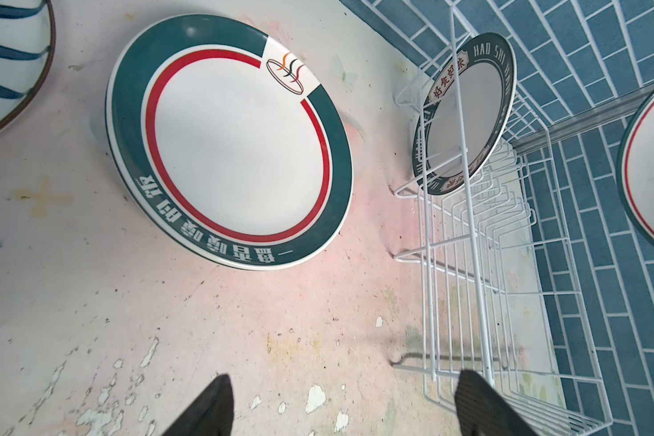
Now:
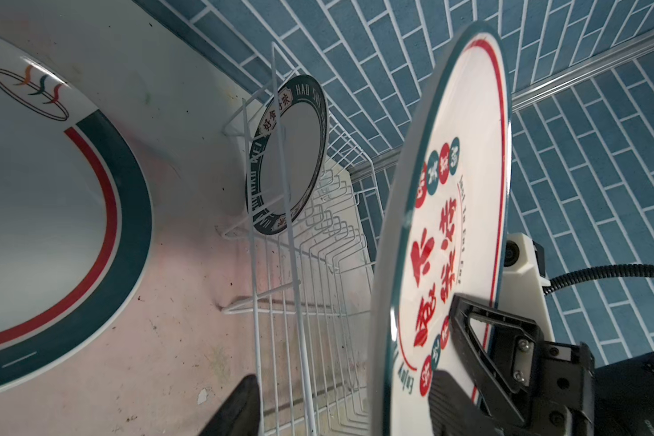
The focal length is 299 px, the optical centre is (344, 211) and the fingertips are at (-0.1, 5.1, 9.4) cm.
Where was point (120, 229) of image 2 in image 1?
[331, 176]
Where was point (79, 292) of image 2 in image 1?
[310, 218]
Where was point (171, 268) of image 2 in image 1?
[359, 214]
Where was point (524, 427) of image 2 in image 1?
out of view
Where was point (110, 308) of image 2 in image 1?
[328, 234]
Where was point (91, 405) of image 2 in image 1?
[313, 300]
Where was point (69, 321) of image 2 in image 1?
[307, 235]
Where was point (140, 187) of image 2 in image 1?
[344, 144]
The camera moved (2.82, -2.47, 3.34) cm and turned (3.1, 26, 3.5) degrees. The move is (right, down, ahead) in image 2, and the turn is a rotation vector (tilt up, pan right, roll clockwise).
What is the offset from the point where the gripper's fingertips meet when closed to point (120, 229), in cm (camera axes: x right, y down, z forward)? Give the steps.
Same point in image 1: (331, 176)
Lens distortion: small
With the camera's turn undone = (331, 176) rotated by (-3.1, -26, -3.5) degrees = (180, 194)
Shift in x = 180 - 120 = 60 px
Pixels from centre = 180 - 344 = -164 px
Depth = (focal length × move right - pixels from centre × move ahead) / shift = (299 × 2.82 - (-164) × 3.34) / 60 = (843.18 - (-547.76)) / 60 = 1390.94 / 60 = 23.2 cm
Right of the camera ≈ -17.4 cm
Down from the camera ≈ 1.2 cm
Offset = (right, down, depth) - fingertips = (-17.4, 1.2, 23.2) - (-0.1, 5.1, 9.4) = (-17.3, -3.9, 13.8) cm
Between the fingers? no
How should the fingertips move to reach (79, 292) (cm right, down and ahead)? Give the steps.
Same point in image 1: (310, 218)
Lens distortion: small
With the camera's turn undone = (310, 218) rotated by (-3.1, -26, -3.5) degrees = (154, 244)
Shift in x = 154 - 79 = 75 px
Pixels from centre = 154 - 344 = -190 px
Depth = (focal length × move right - pixels from centre × move ahead) / shift = (299 × 2.82 - (-190) × 3.34) / 75 = (843.18 - (-634.6)) / 75 = 1477.78 / 75 = 19.7 cm
Right of the camera ≈ -17.5 cm
Down from the camera ≈ 4.9 cm
Offset = (right, down, depth) - fingertips = (-17.5, 4.9, 19.7) - (-0.1, 5.1, 9.4) = (-17.4, -0.2, 10.3) cm
Between the fingers? no
